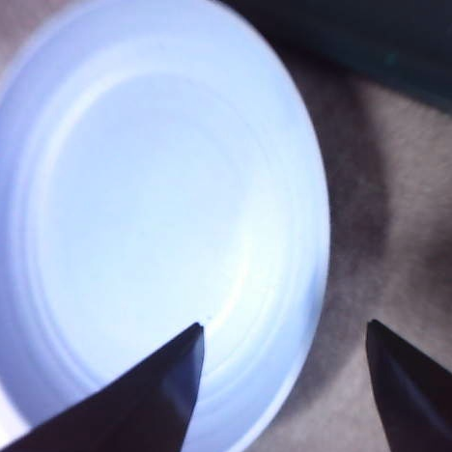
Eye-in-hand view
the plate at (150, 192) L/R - left
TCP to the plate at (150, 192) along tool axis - 8 cm
